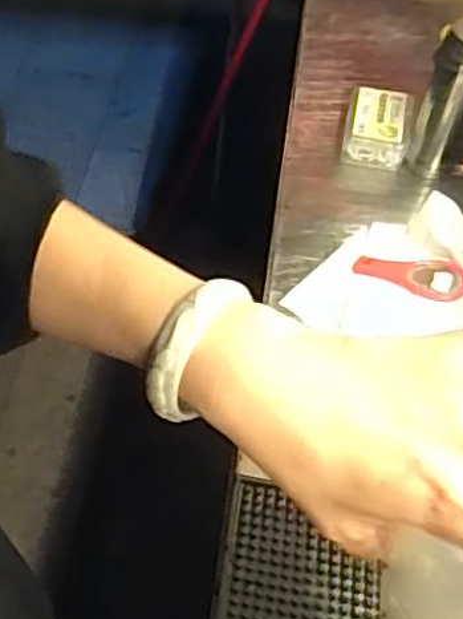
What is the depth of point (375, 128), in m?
0.748
